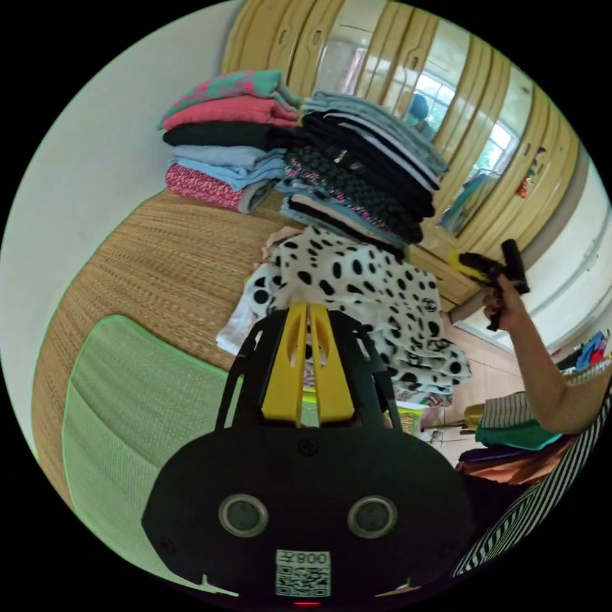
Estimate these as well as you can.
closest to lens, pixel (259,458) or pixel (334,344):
Pixel (259,458)
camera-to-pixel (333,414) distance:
62 mm
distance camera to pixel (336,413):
63 mm
